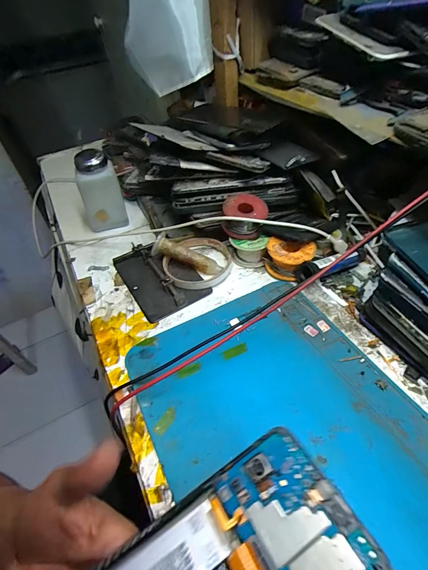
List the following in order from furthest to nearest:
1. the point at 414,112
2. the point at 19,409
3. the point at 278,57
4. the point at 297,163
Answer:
the point at 19,409, the point at 278,57, the point at 297,163, the point at 414,112

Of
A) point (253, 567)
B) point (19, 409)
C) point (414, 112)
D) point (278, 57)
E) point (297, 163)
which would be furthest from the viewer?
point (19, 409)

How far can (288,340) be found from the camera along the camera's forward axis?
11.93 inches

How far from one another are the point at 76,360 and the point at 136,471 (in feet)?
4.695

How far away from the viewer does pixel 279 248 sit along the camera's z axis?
1.153 feet

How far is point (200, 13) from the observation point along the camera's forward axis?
1.130ft

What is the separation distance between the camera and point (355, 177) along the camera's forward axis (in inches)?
15.68

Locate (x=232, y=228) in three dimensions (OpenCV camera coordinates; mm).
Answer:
(22, -68, 371)

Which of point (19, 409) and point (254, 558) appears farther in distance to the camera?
point (19, 409)

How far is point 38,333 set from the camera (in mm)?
1511

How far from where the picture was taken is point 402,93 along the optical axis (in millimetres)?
295

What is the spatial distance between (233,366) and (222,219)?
0.167 meters

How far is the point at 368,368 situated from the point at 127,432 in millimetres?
215

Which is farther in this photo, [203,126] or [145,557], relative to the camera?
[203,126]

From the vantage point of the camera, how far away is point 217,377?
0.932 ft

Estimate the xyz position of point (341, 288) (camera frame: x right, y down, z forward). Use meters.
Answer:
(0.141, 0.004, 0.344)

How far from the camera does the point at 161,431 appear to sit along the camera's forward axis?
25.2 cm

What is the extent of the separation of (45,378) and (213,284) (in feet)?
4.703

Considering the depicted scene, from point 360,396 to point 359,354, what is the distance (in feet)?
0.134

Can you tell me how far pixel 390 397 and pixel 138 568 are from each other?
0.217 metres

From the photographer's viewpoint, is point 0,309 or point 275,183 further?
point 0,309

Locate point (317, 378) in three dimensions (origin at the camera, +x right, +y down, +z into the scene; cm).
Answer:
(9.2, 8.3, 27.5)

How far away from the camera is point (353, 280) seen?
0.353m
